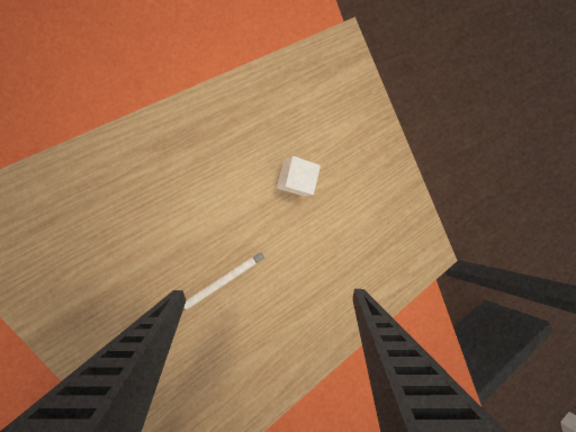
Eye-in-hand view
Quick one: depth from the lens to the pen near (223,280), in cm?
23.0 cm
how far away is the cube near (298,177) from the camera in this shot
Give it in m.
0.226 m
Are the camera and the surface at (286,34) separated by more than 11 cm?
yes
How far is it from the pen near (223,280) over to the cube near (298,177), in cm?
12.1 cm
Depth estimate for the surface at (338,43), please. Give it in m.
0.265 m
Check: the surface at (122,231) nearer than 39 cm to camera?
yes
